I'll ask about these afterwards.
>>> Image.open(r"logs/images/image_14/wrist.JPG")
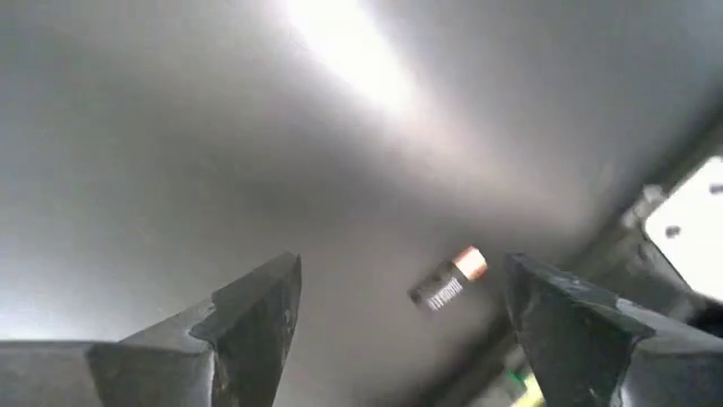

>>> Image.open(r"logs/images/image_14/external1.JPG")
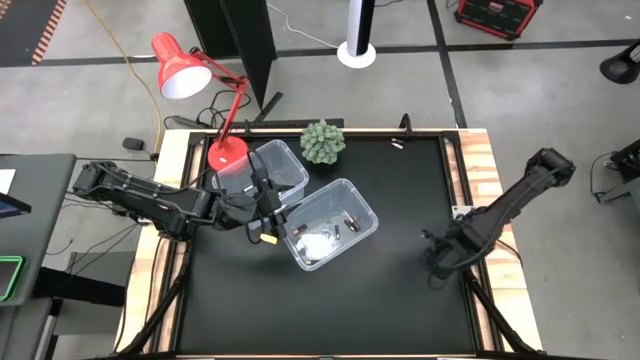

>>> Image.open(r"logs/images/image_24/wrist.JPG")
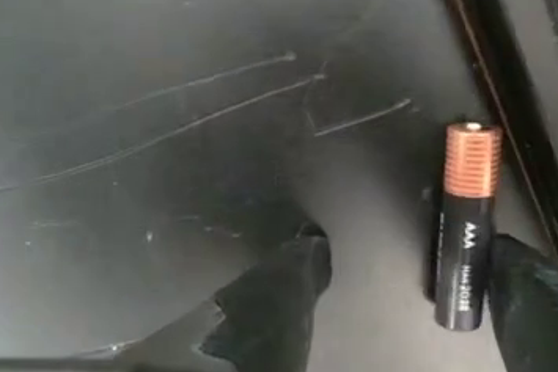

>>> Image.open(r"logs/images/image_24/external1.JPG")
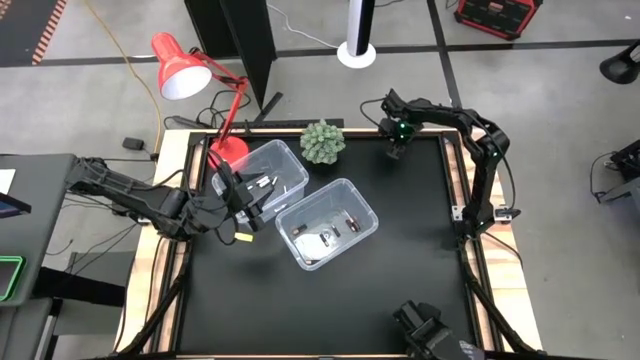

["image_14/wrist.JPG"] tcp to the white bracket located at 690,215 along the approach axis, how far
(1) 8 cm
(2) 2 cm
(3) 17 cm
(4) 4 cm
(1) 8 cm
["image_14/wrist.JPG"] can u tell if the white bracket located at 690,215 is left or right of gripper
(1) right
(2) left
(1) right
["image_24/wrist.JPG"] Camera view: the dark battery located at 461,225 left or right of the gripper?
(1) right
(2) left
(1) right
